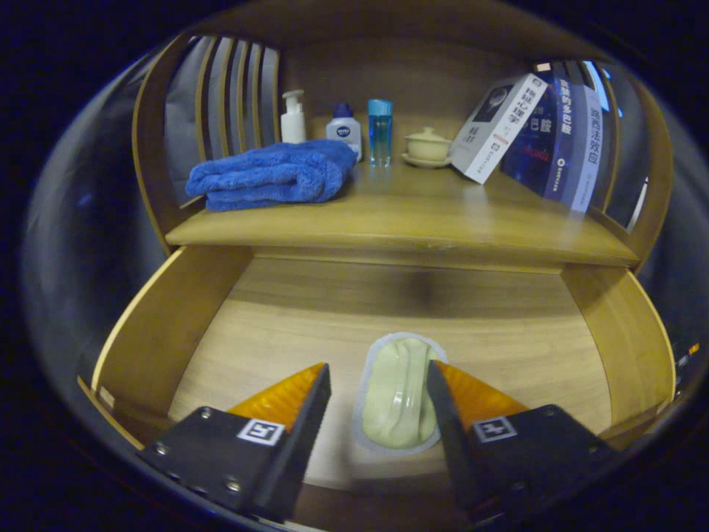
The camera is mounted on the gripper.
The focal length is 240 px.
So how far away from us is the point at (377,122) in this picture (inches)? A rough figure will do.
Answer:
13 inches
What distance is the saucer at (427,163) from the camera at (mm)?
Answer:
341 millimetres
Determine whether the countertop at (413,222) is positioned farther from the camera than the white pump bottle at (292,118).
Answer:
nope
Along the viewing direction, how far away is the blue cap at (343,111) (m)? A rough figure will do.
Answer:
0.34 metres
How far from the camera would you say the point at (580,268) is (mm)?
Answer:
224 millimetres
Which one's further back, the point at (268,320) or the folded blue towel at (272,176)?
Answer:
the point at (268,320)
